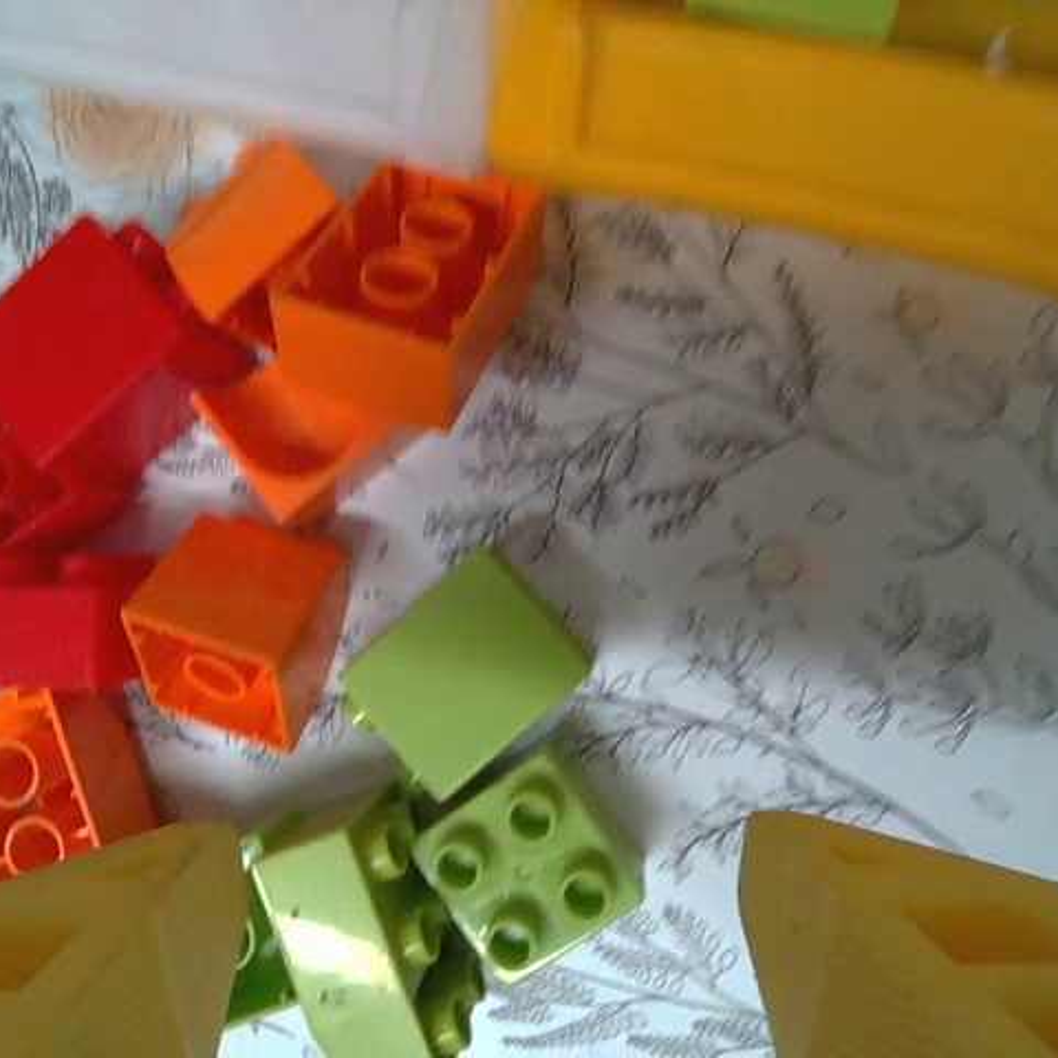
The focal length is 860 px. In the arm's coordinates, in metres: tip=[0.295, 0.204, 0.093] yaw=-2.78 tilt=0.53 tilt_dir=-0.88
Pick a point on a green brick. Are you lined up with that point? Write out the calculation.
Green brick: pixel (479, 660)
Going straight down, the gripper lands at: (556, 739)
Gap right in the picture ≈ -0.014 m
Gap up in the picture ≈ 0.015 m
Picture right, in the arm's axes = (cos(yaw), sin(yaw)) = (cos(-2.78), sin(-2.78)) = (-0.935, -0.354)
Picture up, in the arm's axes = (-sin(yaw), cos(yaw)) = (0.354, -0.935)
Move = gap right × picture right + gap up × picture up = -0.014 × (-0.935, -0.354) + 0.015 × (0.354, -0.935) = (0.018, -0.009) m
Target = tip + move = (0.295, 0.204) + (0.018, -0.009) = (0.313, 0.195) m
Length of the move = √(0.018² + (-0.009)²) = 0.02012 m
Lined up (within 0.02 m)? 0.02012 ≥ 0.02, so no
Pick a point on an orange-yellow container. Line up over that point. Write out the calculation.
Orange-yellow container: pixel (1017, 155)
Going straight down, the gripper lands at: (556, 739)
Gap right in the picture ≈ 0.072 m
Gap up in the picture ≈ 0.089 m
Picture right, in the arm's axes = (cos(yaw), sin(yaw)) = (cos(-2.78), sin(-2.78)) = (-0.935, -0.354)
Picture up, in the arm's axes = (-sin(yaw), cos(yaw)) = (0.354, -0.935)
Move = gap right × picture right + gap up × picture up = 0.072 × (-0.935, -0.354) + 0.089 × (0.354, -0.935) = (-0.036, -0.109) m
Target = tip + move = (0.295, 0.204) + (-0.036, -0.109) = (0.259, 0.095) m
Length of the move = √((-0.036)² + (-0.109)²) = 0.115 m
Already lined up (within 0.02 m)? 0.115 ≥ 0.02, so no
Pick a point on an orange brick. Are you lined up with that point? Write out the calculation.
Orange brick: pixel (234, 622)
Going straight down, the gripper lands at: (556, 739)
Gap right in the picture ≈ -0.054 m
Gap up in the picture ≈ 0.023 m
Picture right, in the arm's axes = (cos(yaw), sin(yaw)) = (cos(-2.78), sin(-2.78)) = (-0.935, -0.354)
Picture up, in the arm's axes = (-sin(yaw), cos(yaw)) = (0.354, -0.935)
Move = gap right × picture right + gap up × picture up = -0.054 × (-0.935, -0.354) + 0.023 × (0.354, -0.935) = (0.059, -0.002) m
Target = tip + move = (0.295, 0.204) + (0.059, -0.002) = (0.354, 0.202) m
Length of the move = √(0.059² + (-0.002)²) = 0.059 m
Lined up (within 0.02 m)? 0.059 ≥ 0.02, so no
